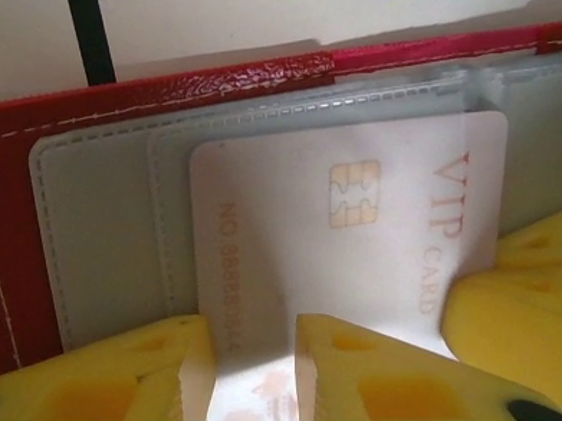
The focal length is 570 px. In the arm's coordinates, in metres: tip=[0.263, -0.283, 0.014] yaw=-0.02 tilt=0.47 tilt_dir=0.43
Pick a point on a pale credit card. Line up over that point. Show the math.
Pale credit card: pixel (357, 217)
Going straight down, the gripper lands at: (247, 339)
Error right in the picture ≈ 0.019 m
Error up in the picture ≈ 0.019 m
Picture right, in the arm's axes = (cos(yaw), sin(yaw)) = (cos(-0.02), sin(-0.02)) = (1.000, -0.020)
Picture up, in the arm's axes = (-sin(yaw), cos(yaw)) = (0.020, 1.000)
Move = error right × picture right + error up × picture up = 0.019 × (1.000, -0.020) + 0.019 × (0.020, 1.000) = (0.019, 0.019) m
New position = tip + move = (0.263, -0.283) + (0.019, 0.019) = (0.282, -0.264) m
Length of the move = √(0.019² + 0.019²) = 0.027 m
Lined up before moving (within 0.02 m)? 0.027 ≥ 0.02, so no
